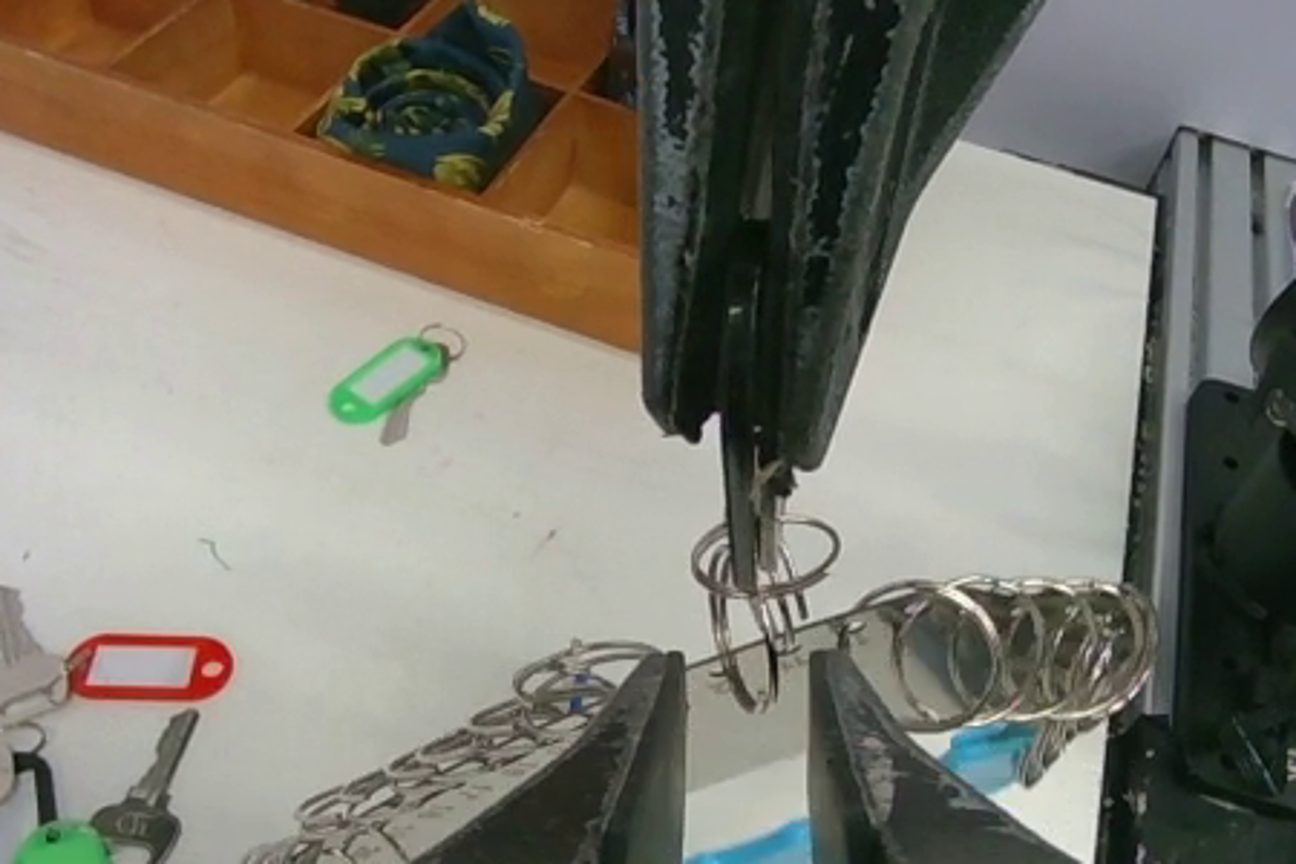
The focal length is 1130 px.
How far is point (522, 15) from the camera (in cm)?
54.7
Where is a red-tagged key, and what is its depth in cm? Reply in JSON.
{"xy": [113, 666], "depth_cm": 34.7}
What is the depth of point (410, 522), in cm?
39.7
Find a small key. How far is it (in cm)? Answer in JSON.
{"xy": [139, 825], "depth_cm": 31.8}
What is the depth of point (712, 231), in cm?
8.8
